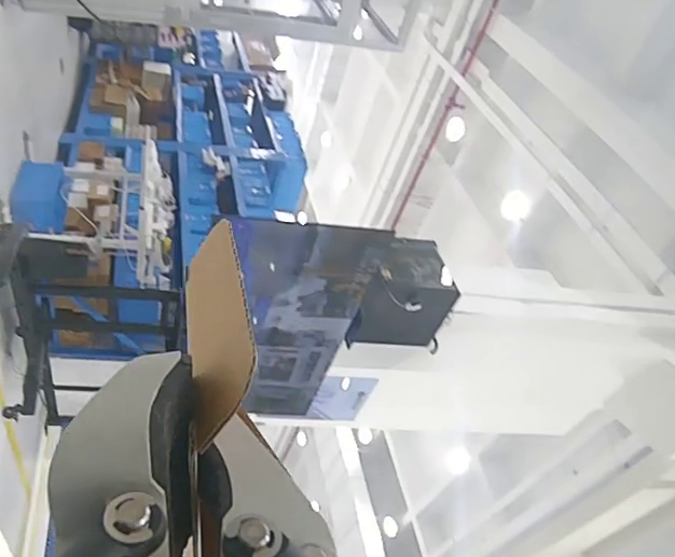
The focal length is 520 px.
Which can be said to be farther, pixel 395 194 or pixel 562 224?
pixel 395 194

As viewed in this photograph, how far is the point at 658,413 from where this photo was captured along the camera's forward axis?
14.547ft

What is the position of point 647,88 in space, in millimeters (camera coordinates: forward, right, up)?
(4960, 2342, 1420)

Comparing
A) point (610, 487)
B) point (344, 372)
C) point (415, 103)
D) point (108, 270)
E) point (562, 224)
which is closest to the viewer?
point (108, 270)

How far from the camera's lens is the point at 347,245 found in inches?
91.96

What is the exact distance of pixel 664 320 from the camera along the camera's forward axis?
4.595 metres

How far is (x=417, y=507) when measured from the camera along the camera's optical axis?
18.813ft

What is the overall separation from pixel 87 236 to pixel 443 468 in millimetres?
4511

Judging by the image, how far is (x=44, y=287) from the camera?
242.4cm

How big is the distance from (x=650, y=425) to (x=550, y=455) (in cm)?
86.6

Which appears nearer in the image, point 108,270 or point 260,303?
point 260,303

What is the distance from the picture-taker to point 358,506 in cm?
594.5

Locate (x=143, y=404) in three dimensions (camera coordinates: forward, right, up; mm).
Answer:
(102, -40, -26)

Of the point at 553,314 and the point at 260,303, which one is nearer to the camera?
the point at 260,303

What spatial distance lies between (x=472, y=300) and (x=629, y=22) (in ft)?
8.510

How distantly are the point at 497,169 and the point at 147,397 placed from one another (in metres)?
6.214

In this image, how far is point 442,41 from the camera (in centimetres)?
630.1

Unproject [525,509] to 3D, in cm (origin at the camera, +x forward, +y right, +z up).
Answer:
(498.4, 176.5, -211.9)

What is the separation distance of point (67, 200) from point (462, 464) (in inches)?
181.79

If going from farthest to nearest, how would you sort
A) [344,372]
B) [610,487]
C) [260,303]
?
[610,487] → [344,372] → [260,303]

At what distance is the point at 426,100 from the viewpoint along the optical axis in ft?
21.098

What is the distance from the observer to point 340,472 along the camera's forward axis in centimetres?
626.5

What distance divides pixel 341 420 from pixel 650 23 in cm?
385.4
